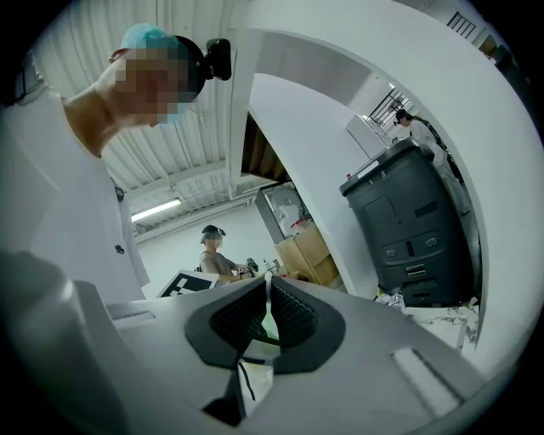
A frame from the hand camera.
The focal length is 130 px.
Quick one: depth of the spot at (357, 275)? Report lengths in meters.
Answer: It's 0.79m away.
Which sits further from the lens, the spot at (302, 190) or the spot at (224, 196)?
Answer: The spot at (224, 196).
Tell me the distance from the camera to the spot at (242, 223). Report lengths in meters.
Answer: 3.46m or so.
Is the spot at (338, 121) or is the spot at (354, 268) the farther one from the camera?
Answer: The spot at (338, 121) is the farther one.
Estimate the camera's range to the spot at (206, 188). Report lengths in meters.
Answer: The camera is 2.60m from the spot at (206, 188).
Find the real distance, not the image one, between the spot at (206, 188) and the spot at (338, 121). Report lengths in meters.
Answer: It's about 2.76m.
